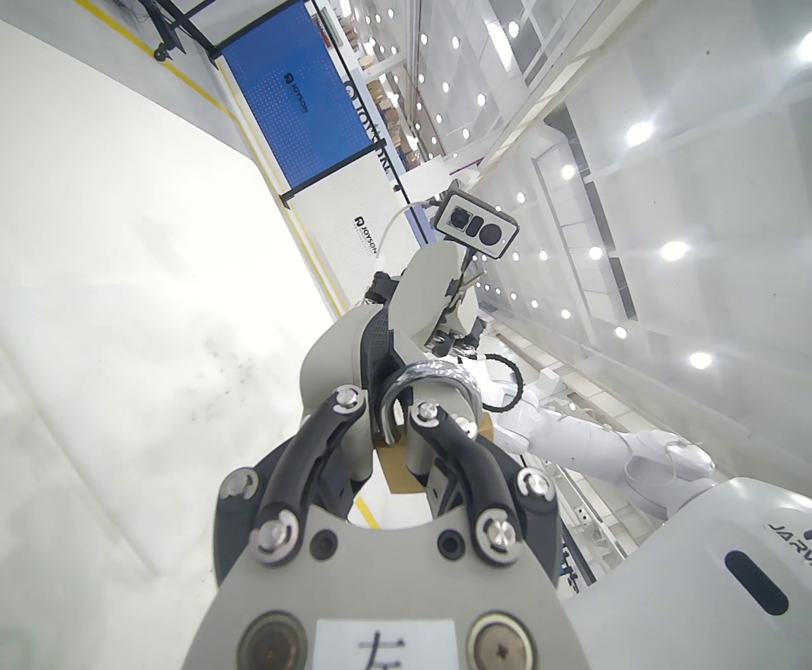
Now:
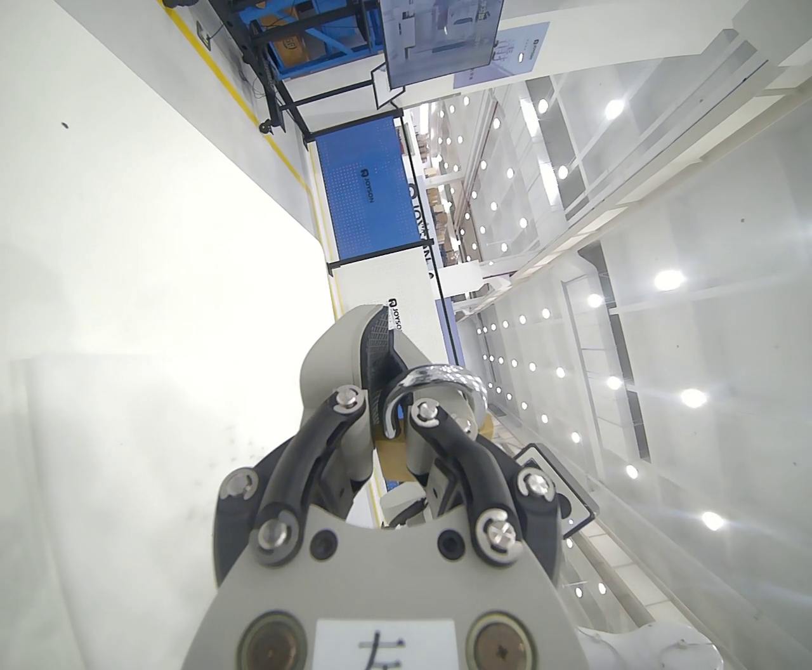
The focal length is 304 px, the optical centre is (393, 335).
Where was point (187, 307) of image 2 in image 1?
[118, 233]
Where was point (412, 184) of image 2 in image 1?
[348, 82]
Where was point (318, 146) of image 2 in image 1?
[228, 60]
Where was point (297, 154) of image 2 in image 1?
[207, 76]
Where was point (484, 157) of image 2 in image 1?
[423, 28]
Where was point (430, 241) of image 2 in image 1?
[382, 142]
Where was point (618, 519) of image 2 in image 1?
[613, 377]
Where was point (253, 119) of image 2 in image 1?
[144, 48]
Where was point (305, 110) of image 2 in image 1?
[200, 20]
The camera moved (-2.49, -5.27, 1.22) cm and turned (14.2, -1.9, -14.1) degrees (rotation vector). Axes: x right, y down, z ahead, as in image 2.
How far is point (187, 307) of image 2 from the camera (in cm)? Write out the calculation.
Match in image 1: (118, 233)
Lens distortion: too large to triangulate
Depth by eye ≈ 26.2 cm
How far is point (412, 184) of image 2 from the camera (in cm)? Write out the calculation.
Match in image 1: (348, 82)
Lens distortion: too large to triangulate
Depth by eye ≈ 320.7 cm
